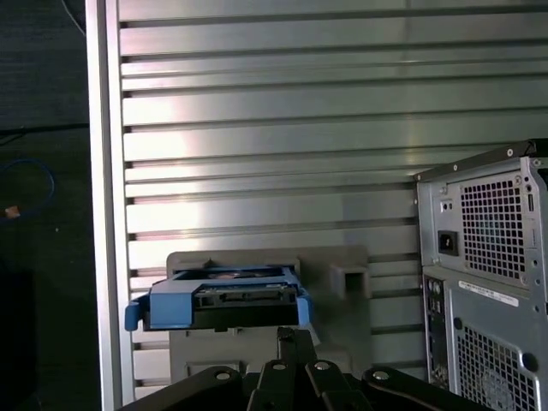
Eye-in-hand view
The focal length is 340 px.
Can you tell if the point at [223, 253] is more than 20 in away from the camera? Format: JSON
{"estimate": false}

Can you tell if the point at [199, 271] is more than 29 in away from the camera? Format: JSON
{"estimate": false}

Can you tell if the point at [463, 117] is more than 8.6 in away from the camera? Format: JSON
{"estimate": true}

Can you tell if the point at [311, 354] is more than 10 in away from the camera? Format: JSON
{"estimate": false}

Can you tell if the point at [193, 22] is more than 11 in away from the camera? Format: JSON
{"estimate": true}

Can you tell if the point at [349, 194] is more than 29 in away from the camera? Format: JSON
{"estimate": false}

